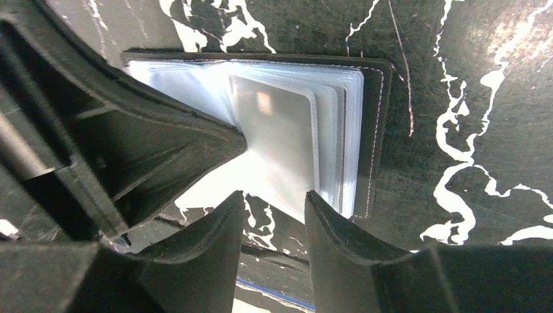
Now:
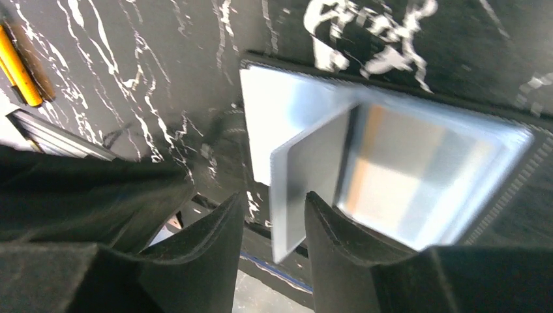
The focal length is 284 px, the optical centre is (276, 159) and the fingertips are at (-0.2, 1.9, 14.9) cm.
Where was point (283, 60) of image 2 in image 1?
[156, 51]
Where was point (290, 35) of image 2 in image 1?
[154, 22]
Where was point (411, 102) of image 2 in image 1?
[265, 66]
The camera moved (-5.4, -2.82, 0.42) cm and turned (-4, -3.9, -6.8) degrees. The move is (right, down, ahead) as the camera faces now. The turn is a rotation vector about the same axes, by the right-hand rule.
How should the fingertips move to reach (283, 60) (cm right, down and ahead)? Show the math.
Match in image 1: (156, 51)
Lens distortion: small
Corrected for the turn = (156, 51) rotated by (4, 3.9, 6.8) degrees = (190, 18)
Disparity in x = 190 − 283 = -93 px
Pixels from centre = 190 − 276 = -86 px
Depth = (focal length × move right − pixels from centre × move ahead) ÷ disparity = (284 × (-5.4) − (-86) × 0.42) ÷ (-93) = (-1533.6 − (-36.12)) ÷ (-93) = -1497.48 ÷ (-93) = 16.1 cm
Right of the camera = (x − centre x) × depth ÷ focal length = (283 − 276) × 16.1 ÷ 284 = 0.4 cm
Down from the camera = (y − centre y) × depth ÷ focal length = (60 − 159) × 16.1 ÷ 284 = -5.6 cm
Offset = (right, down, depth) − fingertips = (0.4, -5.6, 16.1) − (-0.2, 1.9, 14.9) = (0.6, -7.5, 1.2) cm
Would the fingertips close on that exact spot? no
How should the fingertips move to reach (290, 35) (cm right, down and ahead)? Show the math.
Match in image 1: (154, 22)
Lens distortion: small
Corrected for the turn = (154, 22) rotated by (4, 3.9, 6.8) degrees = (190, -12)
Disparity in x = 190 − 290 = -100 px
Pixels from centre = 190 − 276 = -86 px
Depth = (focal length × move right − pixels from centre × move ahead) ÷ disparity = (284 × (-5.4) − (-86) × 0.42) ÷ (-100) = (-1533.6 − (-36.12)) ÷ (-100) = -1497.48 ÷ (-100) = 15.0 cm
Right of the camera = (x − centre x) × depth ÷ focal length = (290 − 276) × 15.0 ÷ 284 = 0.7 cm
Down from the camera = (y − centre y) × depth ÷ focal length = (35 − 159) × 15.0 ÷ 284 = -6.5 cm
Offset = (right, down, depth) − fingertips = (0.7, -6.5, 15.0) − (-0.2, 1.9, 14.9) = (0.9, -8.4, 0.1) cm
Would the fingertips close on that exact spot? no
